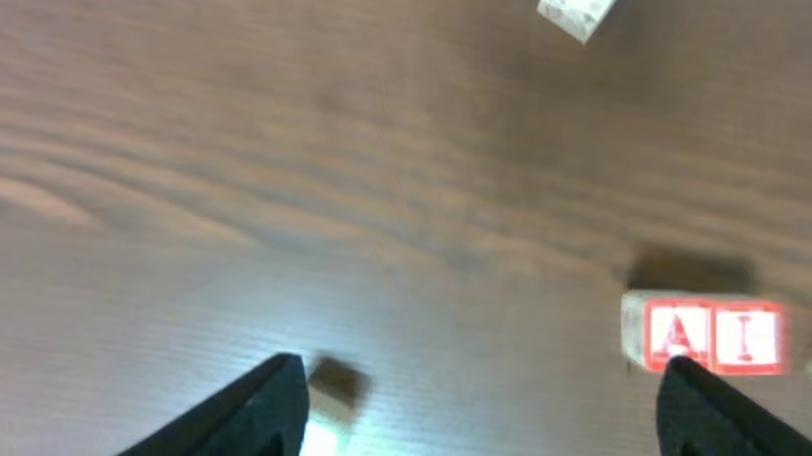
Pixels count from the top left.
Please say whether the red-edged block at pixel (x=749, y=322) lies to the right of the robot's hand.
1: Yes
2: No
1: Yes
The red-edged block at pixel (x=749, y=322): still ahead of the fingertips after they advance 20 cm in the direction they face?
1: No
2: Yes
1: No
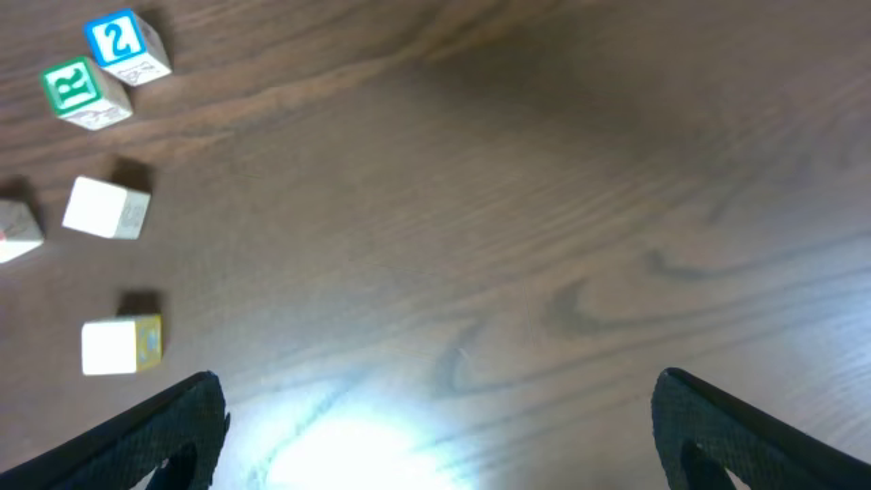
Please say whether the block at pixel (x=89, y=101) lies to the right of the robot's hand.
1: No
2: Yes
1: No
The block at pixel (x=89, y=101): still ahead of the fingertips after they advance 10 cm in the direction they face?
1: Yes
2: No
1: Yes
